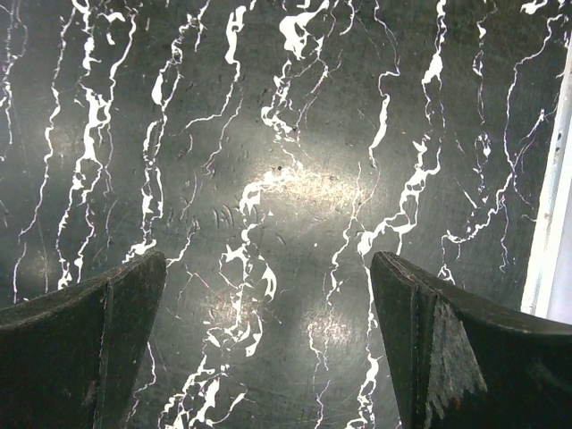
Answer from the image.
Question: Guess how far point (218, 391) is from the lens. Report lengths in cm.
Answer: about 30.3 cm

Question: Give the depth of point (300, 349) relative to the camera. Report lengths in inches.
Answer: about 11.9 in

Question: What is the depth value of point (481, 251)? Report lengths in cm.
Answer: about 30.0 cm

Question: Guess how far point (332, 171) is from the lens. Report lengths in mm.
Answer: about 304 mm

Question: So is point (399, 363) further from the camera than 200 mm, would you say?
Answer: no

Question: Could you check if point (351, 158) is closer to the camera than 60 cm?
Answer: yes

